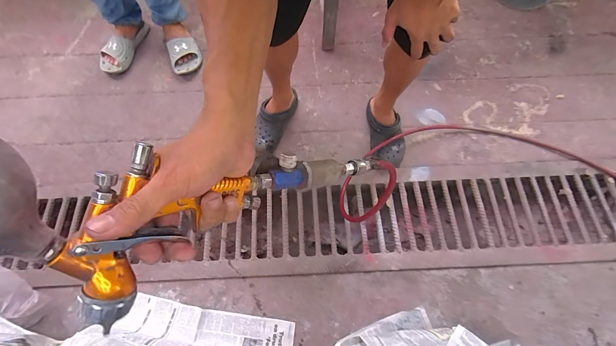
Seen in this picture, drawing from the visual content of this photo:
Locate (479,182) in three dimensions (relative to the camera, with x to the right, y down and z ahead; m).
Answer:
(0.588, 0.033, 0.991)

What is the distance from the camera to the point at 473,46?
3.990ft

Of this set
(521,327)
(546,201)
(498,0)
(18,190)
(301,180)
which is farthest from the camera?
(498,0)

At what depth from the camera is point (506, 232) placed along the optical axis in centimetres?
94.9

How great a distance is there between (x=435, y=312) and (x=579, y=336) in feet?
1.37

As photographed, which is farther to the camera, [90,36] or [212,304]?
[90,36]

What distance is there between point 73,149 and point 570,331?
5.541ft

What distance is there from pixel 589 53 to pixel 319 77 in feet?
4.04

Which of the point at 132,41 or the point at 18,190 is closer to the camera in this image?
the point at 18,190

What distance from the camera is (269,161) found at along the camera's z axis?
34.4 cm

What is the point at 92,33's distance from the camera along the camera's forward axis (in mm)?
1209

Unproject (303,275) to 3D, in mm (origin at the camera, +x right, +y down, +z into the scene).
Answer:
(-15, 307, 866)

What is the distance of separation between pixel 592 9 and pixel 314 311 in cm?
190.2

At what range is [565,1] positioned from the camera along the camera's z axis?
138.1 cm

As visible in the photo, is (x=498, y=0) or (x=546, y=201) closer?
(x=546, y=201)

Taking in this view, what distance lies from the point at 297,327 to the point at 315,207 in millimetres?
354

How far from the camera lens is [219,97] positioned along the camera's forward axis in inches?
10.53

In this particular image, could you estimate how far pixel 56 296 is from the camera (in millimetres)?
839

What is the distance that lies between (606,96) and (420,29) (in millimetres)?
1177

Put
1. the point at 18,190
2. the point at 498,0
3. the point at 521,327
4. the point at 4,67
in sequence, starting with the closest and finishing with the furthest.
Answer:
the point at 18,190
the point at 521,327
the point at 4,67
the point at 498,0

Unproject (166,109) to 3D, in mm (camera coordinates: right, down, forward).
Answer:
(-530, -240, 1080)

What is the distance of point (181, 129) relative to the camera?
104.9cm

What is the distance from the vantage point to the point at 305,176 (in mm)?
341
